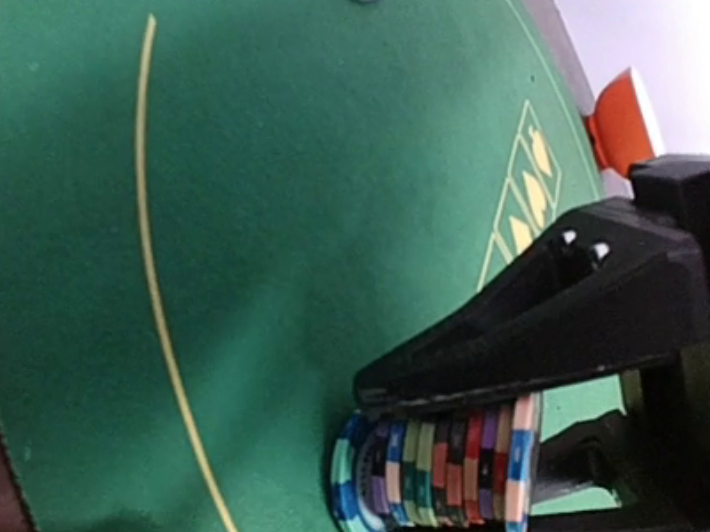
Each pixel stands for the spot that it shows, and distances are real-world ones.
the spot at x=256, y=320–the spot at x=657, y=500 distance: 101 mm
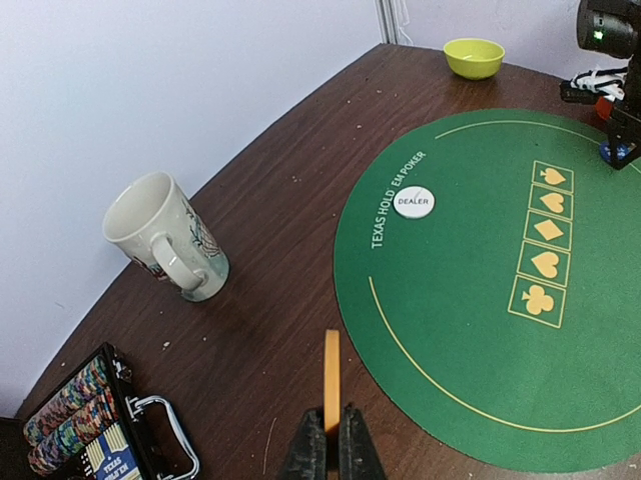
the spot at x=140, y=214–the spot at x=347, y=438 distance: 345 mm
